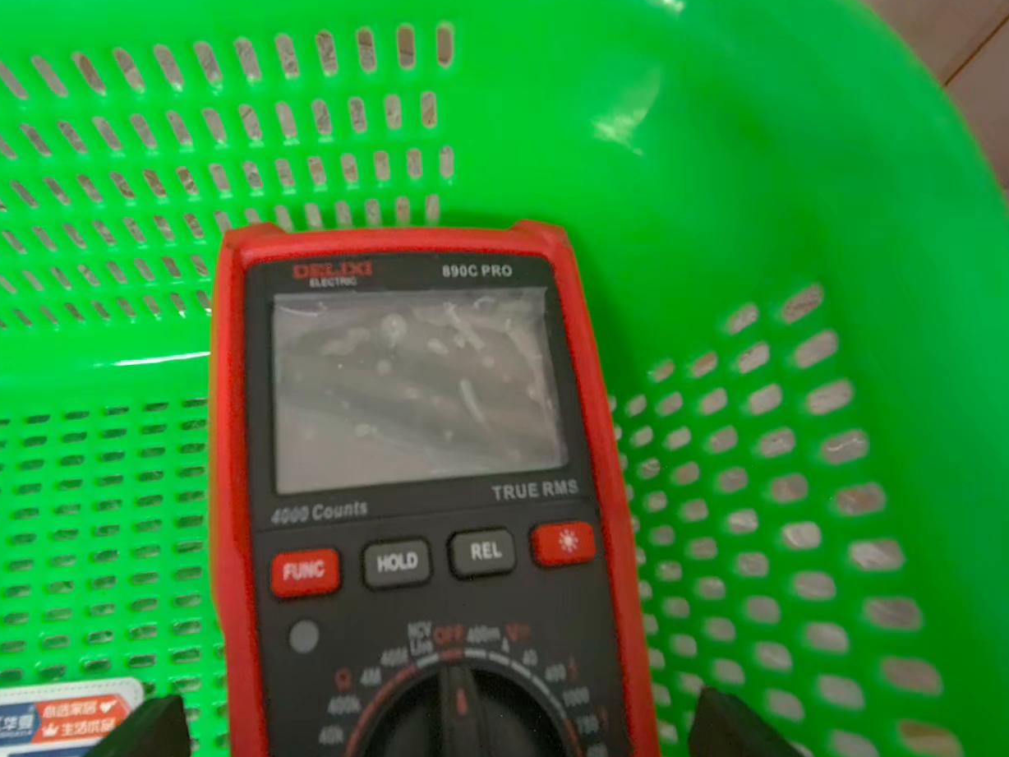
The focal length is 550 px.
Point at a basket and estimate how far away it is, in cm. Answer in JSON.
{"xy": [796, 101], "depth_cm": 8.2}
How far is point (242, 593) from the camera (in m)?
0.093
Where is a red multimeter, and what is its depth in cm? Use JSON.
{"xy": [422, 459], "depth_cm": 10.1}
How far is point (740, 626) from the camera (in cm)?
10.5
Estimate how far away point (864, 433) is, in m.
0.080
